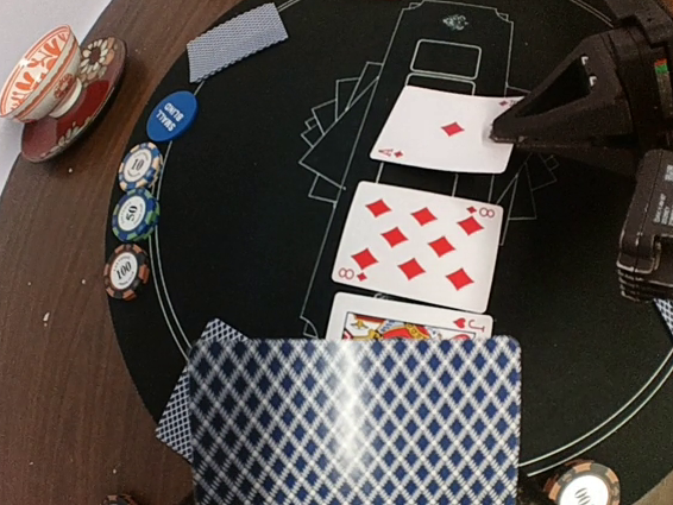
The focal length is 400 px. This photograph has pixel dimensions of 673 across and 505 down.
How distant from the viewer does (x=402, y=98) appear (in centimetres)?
24.7

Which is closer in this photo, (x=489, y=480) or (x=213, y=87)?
(x=489, y=480)

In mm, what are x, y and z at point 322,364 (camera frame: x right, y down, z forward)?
(-2, 18, 62)

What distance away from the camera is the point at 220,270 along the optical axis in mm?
240

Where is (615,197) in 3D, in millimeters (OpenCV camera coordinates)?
(162, -33, 193)

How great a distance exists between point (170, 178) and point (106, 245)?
73mm

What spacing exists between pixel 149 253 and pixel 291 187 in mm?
111

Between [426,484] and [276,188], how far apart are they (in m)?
0.212

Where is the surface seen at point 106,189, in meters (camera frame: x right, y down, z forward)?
(-0.193, -0.053, 0.296)

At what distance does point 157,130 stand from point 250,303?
16.9 centimetres

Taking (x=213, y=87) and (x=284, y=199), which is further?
(x=213, y=87)

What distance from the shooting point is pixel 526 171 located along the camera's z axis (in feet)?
0.695

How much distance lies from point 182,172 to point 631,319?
302mm

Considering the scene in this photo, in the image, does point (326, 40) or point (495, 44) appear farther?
point (326, 40)

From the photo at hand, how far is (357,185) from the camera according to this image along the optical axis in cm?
23.4

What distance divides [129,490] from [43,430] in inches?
4.12

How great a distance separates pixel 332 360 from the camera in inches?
2.43

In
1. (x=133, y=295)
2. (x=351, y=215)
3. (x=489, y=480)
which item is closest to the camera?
(x=489, y=480)

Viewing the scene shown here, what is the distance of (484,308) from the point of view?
0.194 m

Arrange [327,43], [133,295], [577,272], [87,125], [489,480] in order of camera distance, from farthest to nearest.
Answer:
1. [87,125]
2. [327,43]
3. [133,295]
4. [577,272]
5. [489,480]

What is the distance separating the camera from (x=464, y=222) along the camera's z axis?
0.210 m

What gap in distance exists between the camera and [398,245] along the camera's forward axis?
0.706 feet

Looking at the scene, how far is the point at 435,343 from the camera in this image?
0.062 m
